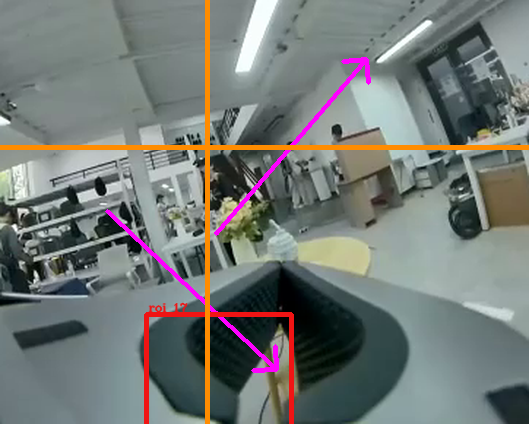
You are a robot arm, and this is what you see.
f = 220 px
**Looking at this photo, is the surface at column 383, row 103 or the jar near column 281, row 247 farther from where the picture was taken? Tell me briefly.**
I think the surface at column 383, row 103.

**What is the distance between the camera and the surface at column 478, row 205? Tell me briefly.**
I'd say 4.6 ft.

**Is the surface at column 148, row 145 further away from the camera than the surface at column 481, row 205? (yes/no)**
Yes

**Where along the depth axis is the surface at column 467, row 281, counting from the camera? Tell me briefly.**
The camera is 3.6 ft from the surface at column 467, row 281.

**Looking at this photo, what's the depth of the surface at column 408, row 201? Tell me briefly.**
About 10.3 ft.

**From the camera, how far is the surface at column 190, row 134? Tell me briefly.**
16.1 ft.

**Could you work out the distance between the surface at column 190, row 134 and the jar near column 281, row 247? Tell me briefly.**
Looks like 16.3 ft.

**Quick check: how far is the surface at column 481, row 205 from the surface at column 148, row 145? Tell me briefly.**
roughly 20.6 ft

